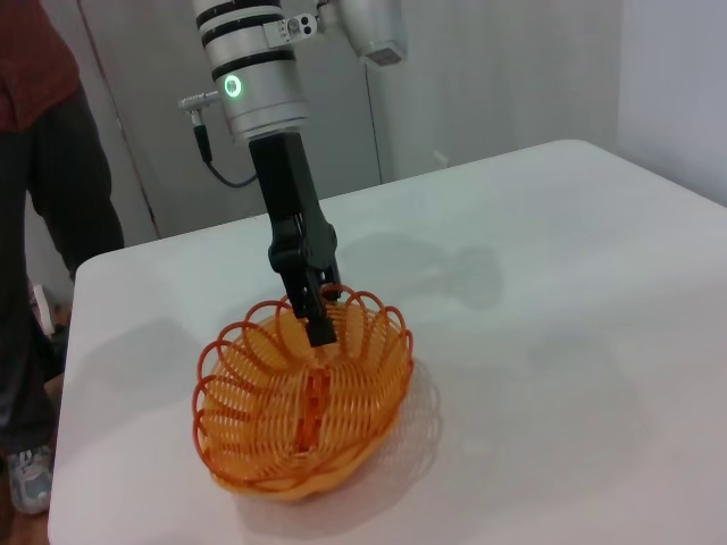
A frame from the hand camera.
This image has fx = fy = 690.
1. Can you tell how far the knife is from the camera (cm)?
There isn't a knife in this view.
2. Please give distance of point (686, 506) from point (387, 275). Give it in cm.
Approximately 32.0 centimeters.
